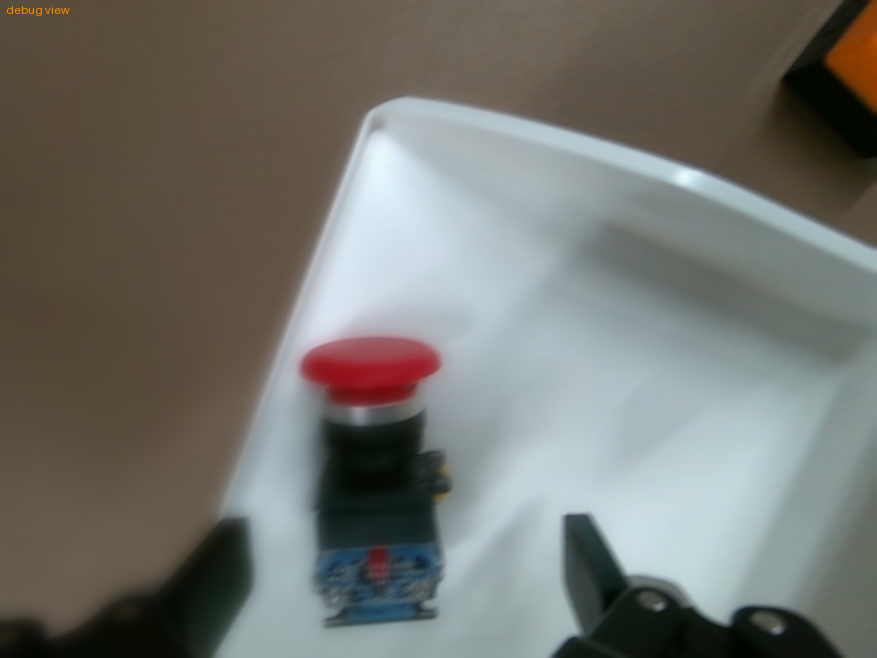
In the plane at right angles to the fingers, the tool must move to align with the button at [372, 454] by 9 millimeters to the left and 27 millimeters up.
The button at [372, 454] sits 147 millimeters from the camera.
